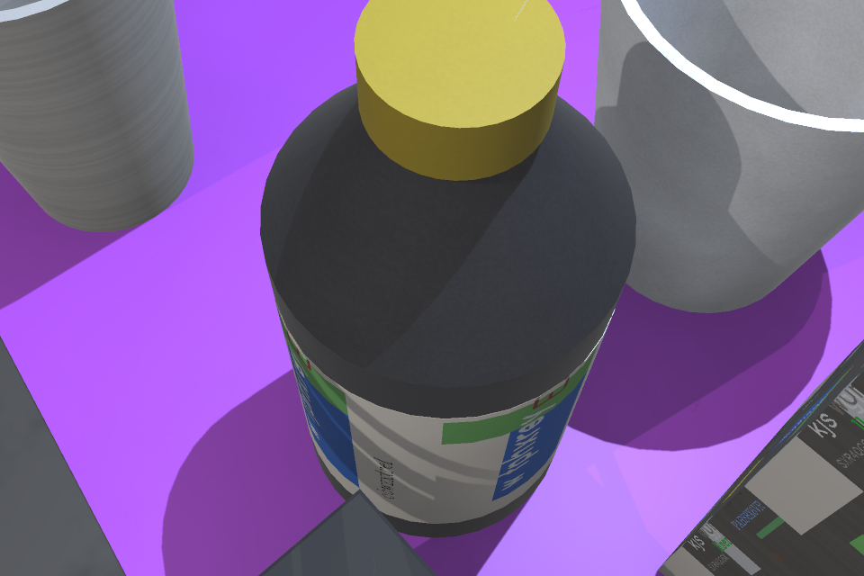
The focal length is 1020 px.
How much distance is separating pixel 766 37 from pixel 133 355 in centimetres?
19.8

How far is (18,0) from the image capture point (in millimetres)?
283

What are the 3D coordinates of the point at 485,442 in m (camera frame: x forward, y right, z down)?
(0.199, 0.010, 0.030)

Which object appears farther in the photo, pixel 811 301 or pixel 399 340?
pixel 811 301

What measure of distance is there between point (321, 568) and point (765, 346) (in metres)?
0.162

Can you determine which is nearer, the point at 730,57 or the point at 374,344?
the point at 374,344

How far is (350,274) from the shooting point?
6.53 inches

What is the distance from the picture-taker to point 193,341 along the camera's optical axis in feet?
0.948

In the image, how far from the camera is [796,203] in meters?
0.225

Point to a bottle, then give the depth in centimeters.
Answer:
(445,260), 15.9 centimeters

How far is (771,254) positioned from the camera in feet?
0.832

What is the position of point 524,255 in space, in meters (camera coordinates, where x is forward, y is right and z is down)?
(0.162, 0.015, -0.005)

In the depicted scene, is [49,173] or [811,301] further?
[811,301]

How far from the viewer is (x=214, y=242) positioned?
0.996 feet

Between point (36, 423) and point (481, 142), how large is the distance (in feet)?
0.613

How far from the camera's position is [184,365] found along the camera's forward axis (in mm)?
285

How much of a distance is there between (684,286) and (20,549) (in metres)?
0.189

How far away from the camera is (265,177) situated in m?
0.314
